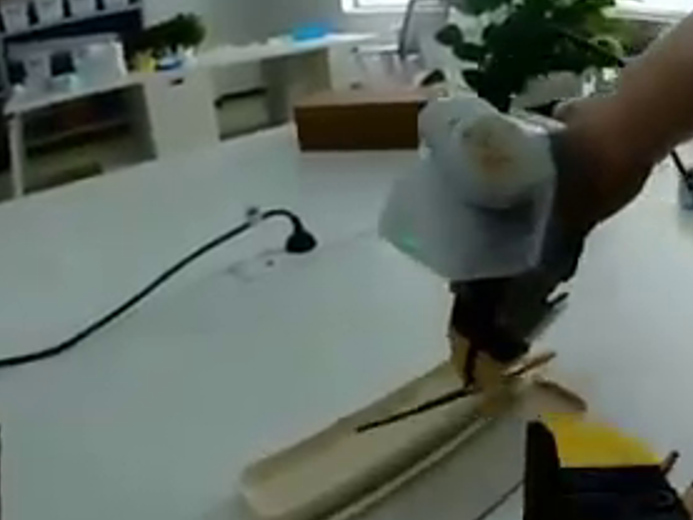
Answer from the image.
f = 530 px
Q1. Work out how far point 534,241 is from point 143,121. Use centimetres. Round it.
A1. 326

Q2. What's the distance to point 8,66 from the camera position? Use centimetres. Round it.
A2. 440

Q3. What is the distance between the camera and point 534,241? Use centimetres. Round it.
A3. 21

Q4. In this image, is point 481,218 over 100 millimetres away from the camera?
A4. yes

